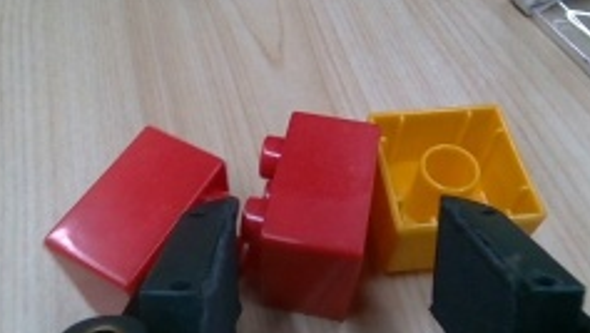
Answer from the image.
The distance from the camera to the yellow brick located at (456, 182) is 10.2 centimeters.
Between the surface at (170, 140) and the surface at (173, 331), the object deeper in the scene is the surface at (170, 140).
Seen from the camera, the surface at (362, 314) lies at a depth of 12.1 centimeters.
Relative to the camera, the surface at (138, 75) is deeper than the surface at (195, 227) by 7.7 centimeters.
The yellow brick located at (456, 182) lies at a distance from the surface at (195, 227) of about 4.9 centimeters.
Of the surface at (364, 140) and the surface at (546, 53), the one farther from the camera is the surface at (546, 53).
